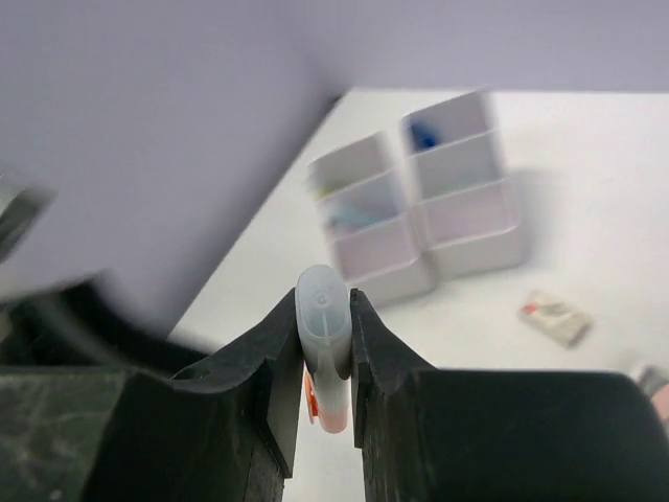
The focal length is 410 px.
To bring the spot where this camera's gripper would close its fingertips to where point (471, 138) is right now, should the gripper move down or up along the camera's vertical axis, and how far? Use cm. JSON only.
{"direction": "up", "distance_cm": 13.4}

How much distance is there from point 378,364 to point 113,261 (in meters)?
0.629

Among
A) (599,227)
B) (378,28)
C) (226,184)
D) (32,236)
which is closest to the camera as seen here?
(599,227)

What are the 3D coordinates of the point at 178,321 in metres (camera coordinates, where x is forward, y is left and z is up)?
(0.700, 0.283, -0.126)

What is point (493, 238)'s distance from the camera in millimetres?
412

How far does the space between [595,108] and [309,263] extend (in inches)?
16.92

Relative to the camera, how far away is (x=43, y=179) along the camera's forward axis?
0.518m

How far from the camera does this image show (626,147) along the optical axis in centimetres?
47.1

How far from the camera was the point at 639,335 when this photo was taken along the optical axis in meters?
0.364

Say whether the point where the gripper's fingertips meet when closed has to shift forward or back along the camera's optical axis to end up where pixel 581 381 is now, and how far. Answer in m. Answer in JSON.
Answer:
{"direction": "back", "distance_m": 0.114}

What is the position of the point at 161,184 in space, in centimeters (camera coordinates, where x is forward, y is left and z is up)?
(63.1, 28.2, 9.8)

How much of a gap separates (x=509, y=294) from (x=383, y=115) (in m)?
0.404

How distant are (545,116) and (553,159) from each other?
81 mm

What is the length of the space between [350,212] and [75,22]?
419 millimetres

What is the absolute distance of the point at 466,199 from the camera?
433 millimetres

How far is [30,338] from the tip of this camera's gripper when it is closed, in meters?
0.113

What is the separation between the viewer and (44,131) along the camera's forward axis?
0.507 m

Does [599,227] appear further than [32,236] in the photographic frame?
No

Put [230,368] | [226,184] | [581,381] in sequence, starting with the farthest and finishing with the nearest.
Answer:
[226,184] > [230,368] > [581,381]

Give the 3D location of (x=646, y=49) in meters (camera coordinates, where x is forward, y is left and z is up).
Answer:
(0.464, -0.346, 0.226)

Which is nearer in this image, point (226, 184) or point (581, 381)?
point (581, 381)

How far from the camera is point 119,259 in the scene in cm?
61.0

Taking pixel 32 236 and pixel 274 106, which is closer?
pixel 32 236

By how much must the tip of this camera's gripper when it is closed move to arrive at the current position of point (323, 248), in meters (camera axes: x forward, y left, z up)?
(0.451, 0.024, 0.019)

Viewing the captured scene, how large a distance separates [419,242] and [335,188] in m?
0.126

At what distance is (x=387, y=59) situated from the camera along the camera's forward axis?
2.239ft

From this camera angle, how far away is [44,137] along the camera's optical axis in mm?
509
